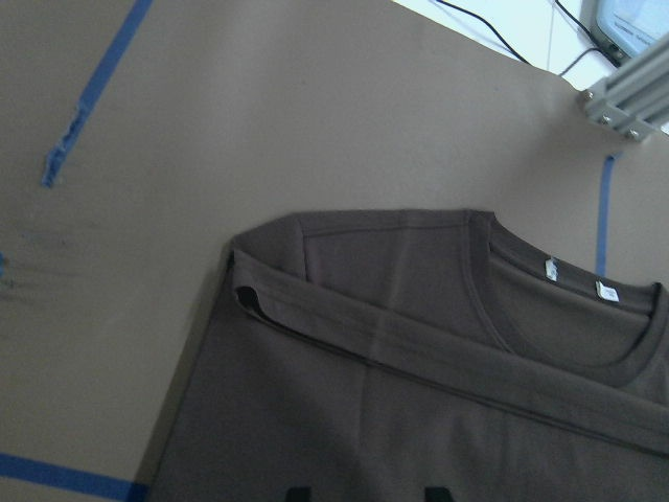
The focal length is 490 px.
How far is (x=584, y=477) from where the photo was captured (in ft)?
1.10

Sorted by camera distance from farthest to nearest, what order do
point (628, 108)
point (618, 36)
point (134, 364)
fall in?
point (618, 36), point (628, 108), point (134, 364)

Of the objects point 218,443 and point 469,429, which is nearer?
point 218,443

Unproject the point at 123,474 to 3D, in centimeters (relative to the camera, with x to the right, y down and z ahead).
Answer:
(-10.9, 11.3, 25.0)

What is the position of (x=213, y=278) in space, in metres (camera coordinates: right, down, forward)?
(-0.073, 0.015, 0.293)

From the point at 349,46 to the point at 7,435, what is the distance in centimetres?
33.6

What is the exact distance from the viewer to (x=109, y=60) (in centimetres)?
31.2

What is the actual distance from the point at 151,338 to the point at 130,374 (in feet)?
0.07

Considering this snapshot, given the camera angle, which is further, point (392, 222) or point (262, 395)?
point (392, 222)

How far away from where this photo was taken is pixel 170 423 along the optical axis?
26.4 centimetres

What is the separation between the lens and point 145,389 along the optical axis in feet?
0.87

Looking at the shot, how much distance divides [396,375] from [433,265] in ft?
0.28

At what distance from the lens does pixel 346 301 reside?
12.41 inches

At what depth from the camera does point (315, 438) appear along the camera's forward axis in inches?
11.18

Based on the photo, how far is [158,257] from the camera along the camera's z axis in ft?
0.94

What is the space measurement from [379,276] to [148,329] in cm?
14.9

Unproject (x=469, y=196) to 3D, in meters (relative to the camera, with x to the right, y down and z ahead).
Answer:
(0.104, -0.045, 0.375)

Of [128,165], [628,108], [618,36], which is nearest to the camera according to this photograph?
[128,165]

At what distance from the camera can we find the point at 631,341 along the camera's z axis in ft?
1.26

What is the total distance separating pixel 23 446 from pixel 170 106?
212 millimetres

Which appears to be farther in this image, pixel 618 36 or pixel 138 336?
pixel 618 36

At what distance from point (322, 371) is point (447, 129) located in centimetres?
21.7

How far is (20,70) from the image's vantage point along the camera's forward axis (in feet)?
0.96
